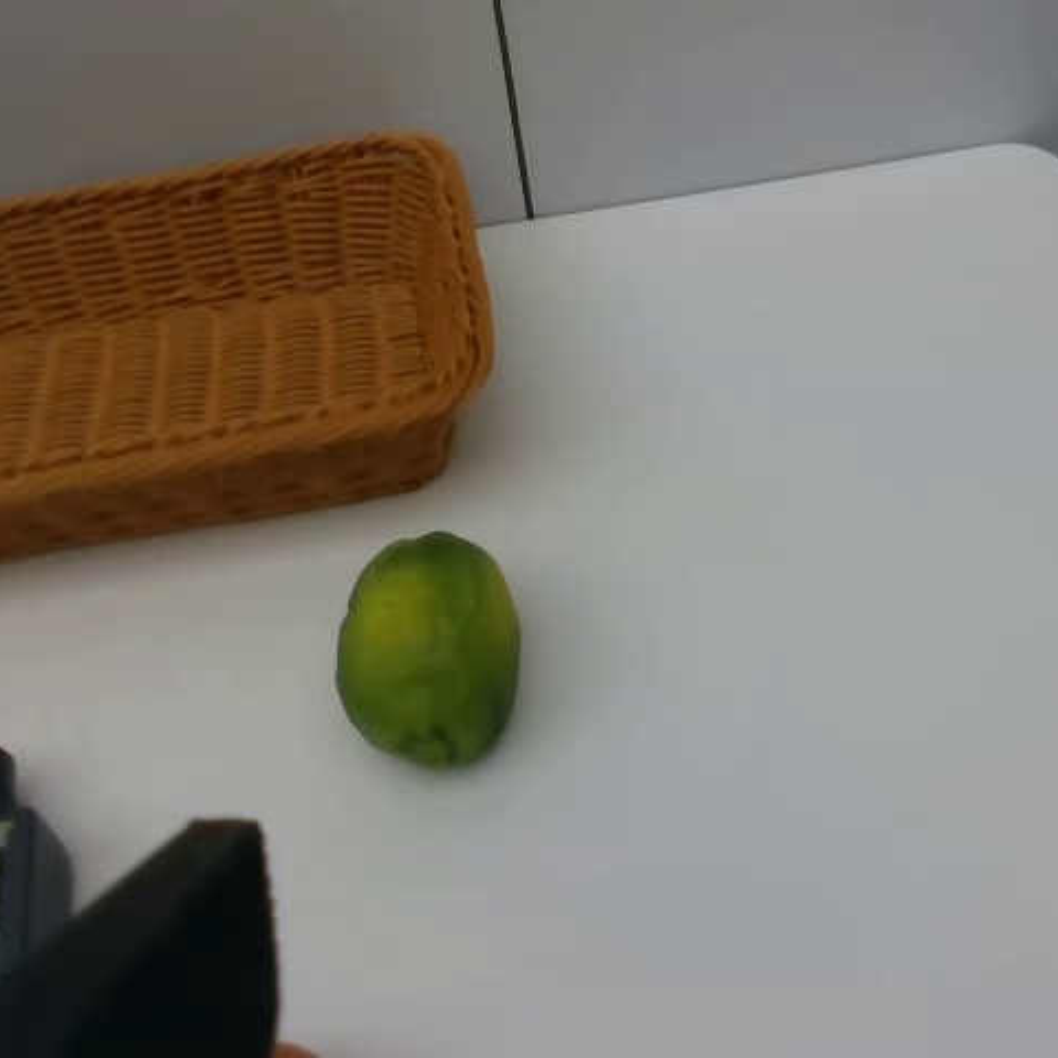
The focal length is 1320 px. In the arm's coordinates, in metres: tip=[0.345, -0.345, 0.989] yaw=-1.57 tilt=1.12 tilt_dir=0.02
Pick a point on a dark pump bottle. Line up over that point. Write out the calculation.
Dark pump bottle: at (7, 871)
Where the gripper would land: below the image
Gap right in the image ≈ -0.205 m
Gap up in the image ≈ 0.137 m
Image right, in the arm's axes = (cos(yaw), sin(yaw)) = (cos(-1.57), sin(-1.57)) = (0.001, -1.000)
Image up, in the arm's axes = (-sin(yaw), cos(yaw)) = (1.000, 0.001)
Move = gap right × image right + gap up × image up = -0.205 × (0.001, -1.000) + 0.137 × (1.000, 0.001) = (0.137, 0.205) m
Target = tip + move = (0.345, -0.345) + (0.137, 0.205) = (0.482, -0.140) m
Length of the move = √(0.137² + 0.205²) = 0.247 m
Lined up to begin with (within 0.02 m)? 0.247 ≥ 0.02, so no
